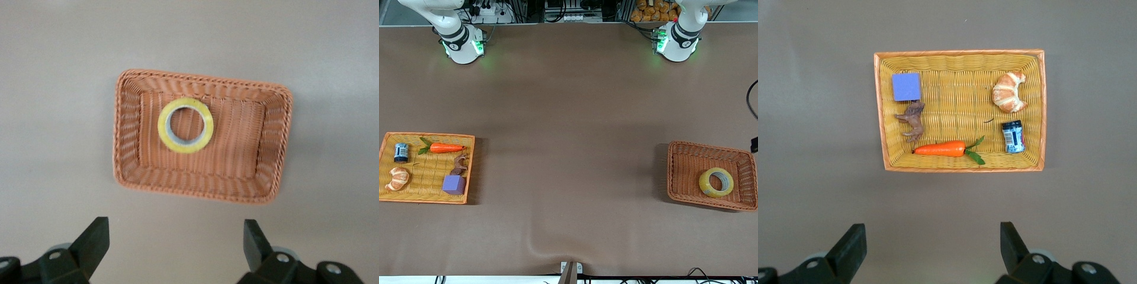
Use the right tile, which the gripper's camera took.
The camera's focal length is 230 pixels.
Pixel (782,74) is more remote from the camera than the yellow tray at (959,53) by 8.4 cm.
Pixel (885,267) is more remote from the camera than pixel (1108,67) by 10.4 cm.
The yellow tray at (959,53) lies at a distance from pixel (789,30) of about 44.4 cm.
